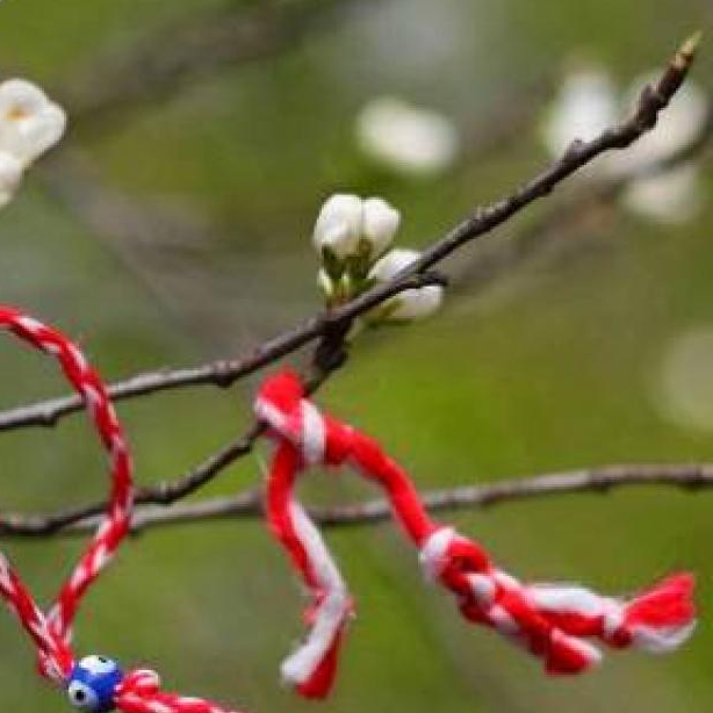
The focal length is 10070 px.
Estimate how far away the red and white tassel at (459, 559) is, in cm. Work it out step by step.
Opposite edges: (296, 570), (690, 573)
True span ≈ 5.5 cm
Span in pixels = √((690 − 296)² + (573 − 570)²) = 394 px
Depth = focal length × true span ÷ span in pixels = 10070 × 5.5 ÷ 394 = 140.6 cm
